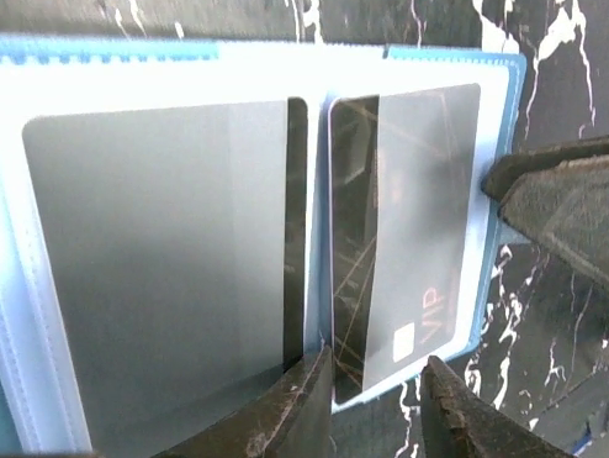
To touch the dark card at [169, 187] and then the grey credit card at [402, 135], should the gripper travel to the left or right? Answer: Right
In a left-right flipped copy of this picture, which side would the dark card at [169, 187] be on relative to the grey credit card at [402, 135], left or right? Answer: Right
